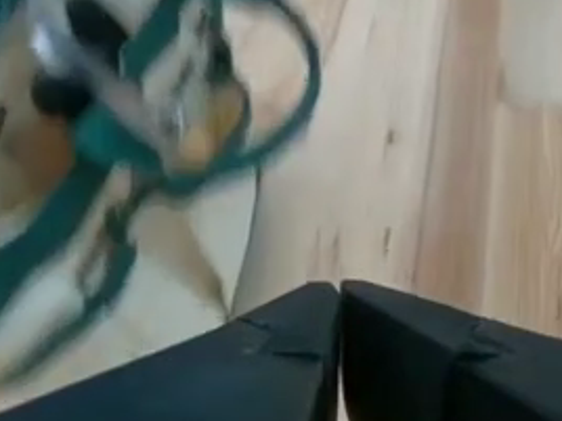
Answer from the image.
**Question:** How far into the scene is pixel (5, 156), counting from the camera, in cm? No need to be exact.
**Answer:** Around 26 centimeters.

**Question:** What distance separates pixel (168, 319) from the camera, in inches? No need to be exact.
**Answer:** Around 11 inches.

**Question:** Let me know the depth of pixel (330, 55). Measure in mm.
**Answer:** Around 467 millimeters.

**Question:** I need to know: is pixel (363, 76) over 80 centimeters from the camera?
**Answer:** No.

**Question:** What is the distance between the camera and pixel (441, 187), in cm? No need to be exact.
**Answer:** Around 37 centimeters.

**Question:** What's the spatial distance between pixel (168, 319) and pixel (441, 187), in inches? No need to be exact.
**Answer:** Around 7 inches.

